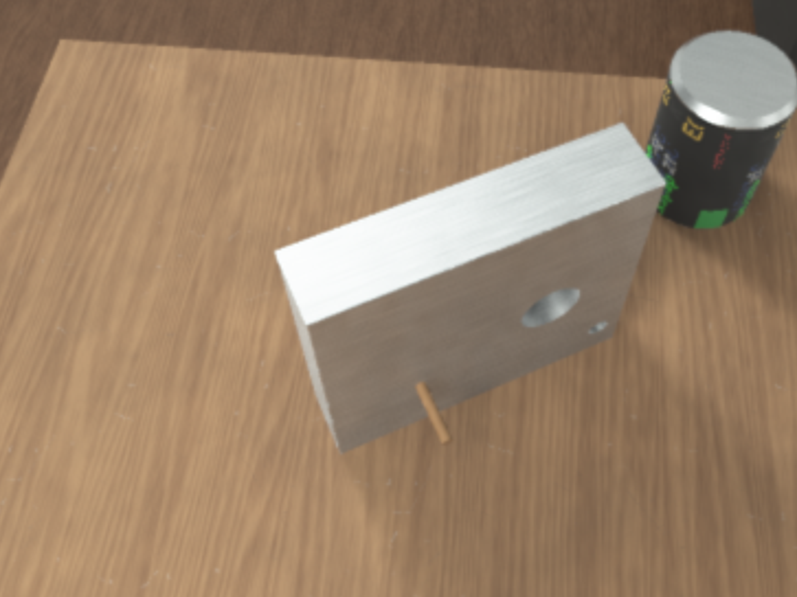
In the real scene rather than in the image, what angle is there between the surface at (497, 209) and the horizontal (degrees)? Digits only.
0
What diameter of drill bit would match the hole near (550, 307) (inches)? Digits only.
1.3
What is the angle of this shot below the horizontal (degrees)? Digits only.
61
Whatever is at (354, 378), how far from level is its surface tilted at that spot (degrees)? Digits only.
90
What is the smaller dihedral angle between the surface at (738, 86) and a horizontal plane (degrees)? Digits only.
0
